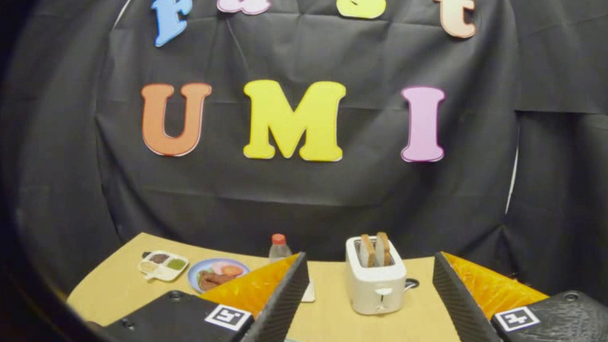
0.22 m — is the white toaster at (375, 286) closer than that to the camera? no
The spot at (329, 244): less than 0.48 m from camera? no
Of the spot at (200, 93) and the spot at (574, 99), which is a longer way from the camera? That's the spot at (200, 93).
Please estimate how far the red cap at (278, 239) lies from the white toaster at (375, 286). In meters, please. Roughly 0.243 m in a straight line.
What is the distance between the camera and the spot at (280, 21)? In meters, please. Maybe 0.786 m.
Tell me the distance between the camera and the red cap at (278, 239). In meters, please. It's 0.571 m away.
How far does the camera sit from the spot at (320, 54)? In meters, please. Around 0.795 m.
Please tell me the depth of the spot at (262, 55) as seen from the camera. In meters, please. Approximately 0.813 m.
